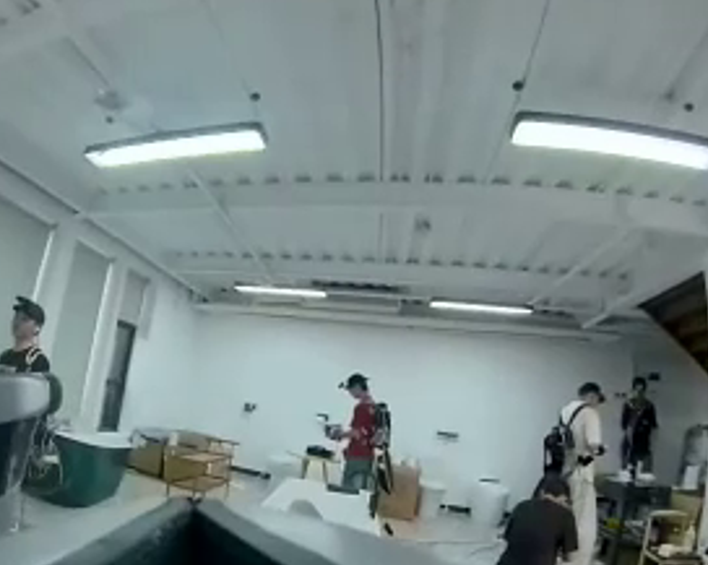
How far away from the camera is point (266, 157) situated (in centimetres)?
269.0

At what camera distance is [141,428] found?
4398 mm

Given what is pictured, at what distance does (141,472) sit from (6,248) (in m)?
3.080

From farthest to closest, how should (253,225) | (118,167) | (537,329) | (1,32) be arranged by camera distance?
(537,329) > (253,225) > (118,167) > (1,32)

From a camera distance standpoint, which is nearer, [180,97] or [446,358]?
[180,97]

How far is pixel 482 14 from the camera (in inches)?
63.48

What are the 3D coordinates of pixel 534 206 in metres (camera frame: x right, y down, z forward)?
(1.322, -0.539, 2.961)

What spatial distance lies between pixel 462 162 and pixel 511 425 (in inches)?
144.28

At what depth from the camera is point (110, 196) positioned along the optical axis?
310.0cm

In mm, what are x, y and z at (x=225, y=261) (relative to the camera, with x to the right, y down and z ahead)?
(-1563, -276, 4703)

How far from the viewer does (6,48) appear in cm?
124.6

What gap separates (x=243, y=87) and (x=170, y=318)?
3892 mm

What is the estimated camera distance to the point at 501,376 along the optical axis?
513.8cm

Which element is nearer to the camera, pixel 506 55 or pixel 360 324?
pixel 506 55

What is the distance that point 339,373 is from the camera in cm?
518.3

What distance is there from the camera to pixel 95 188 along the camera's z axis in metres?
2.994

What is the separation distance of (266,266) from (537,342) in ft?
11.661

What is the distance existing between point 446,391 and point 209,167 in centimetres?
394.5

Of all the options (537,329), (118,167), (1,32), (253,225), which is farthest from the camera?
(537,329)

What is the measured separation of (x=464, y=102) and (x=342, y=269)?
272.8 cm

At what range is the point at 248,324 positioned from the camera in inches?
209.40

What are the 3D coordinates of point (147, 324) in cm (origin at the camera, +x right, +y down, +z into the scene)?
(-261.1, 52.7, 452.8)

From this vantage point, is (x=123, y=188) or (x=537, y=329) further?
(x=537, y=329)
